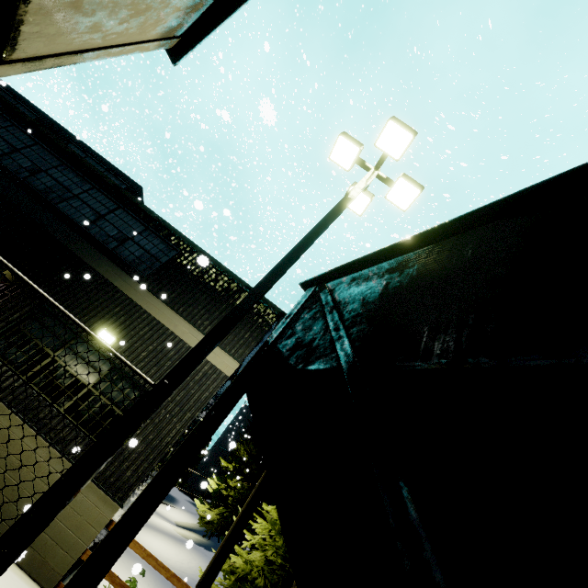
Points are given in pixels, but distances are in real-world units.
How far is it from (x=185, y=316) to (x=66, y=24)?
800 centimetres

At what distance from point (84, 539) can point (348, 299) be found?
7.60m

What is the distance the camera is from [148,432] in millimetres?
7020

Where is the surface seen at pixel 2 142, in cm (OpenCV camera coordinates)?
(-993, -514, 1001)

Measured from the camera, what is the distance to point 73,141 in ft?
48.1

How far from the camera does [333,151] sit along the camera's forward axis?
750cm

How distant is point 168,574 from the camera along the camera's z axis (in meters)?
6.14

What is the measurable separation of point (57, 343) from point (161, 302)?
2.63 meters

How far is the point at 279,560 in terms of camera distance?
7.04m

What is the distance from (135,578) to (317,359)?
10.7m

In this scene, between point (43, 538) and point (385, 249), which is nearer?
point (385, 249)

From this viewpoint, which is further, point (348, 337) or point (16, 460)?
point (16, 460)

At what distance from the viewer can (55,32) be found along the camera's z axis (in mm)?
1297

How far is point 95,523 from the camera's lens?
597cm

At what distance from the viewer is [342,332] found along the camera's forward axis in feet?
5.64

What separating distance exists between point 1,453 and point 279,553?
6.68m

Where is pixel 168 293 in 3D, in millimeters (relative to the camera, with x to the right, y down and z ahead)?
(-3816, -14, 8945)

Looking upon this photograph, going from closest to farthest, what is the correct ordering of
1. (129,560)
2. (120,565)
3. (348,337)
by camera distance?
1. (348,337)
2. (120,565)
3. (129,560)

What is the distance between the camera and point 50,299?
3.01m

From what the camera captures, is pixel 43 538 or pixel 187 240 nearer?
pixel 43 538

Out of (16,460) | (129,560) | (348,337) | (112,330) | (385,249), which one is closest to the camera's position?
(348,337)

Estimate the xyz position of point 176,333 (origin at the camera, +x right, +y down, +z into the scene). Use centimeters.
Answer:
(-335, 112, 841)

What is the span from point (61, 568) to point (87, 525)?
68 centimetres
